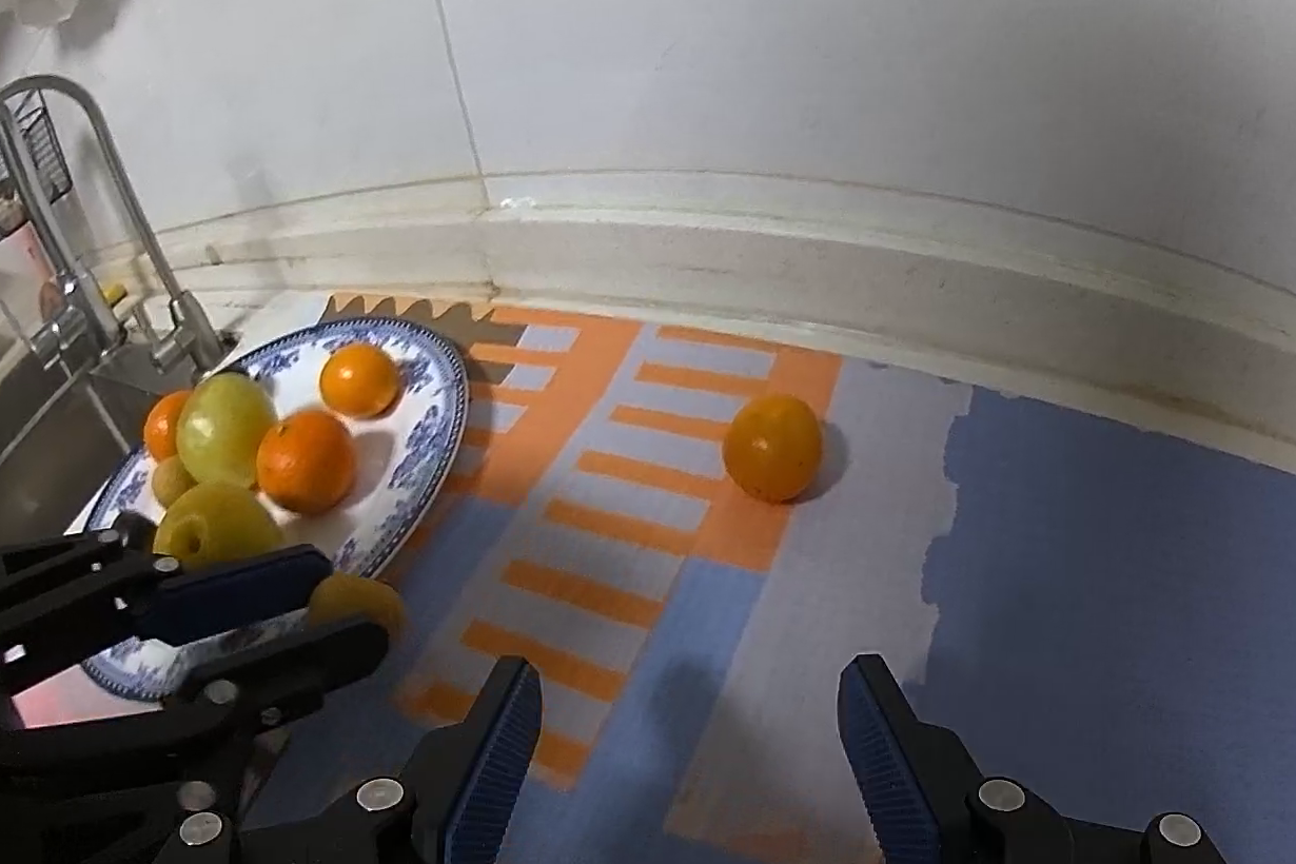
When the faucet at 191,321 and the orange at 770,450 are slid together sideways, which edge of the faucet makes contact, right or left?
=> right
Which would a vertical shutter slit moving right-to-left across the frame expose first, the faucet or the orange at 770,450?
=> the orange
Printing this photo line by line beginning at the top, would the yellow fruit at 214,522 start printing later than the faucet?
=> yes
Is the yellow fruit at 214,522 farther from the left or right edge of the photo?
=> right
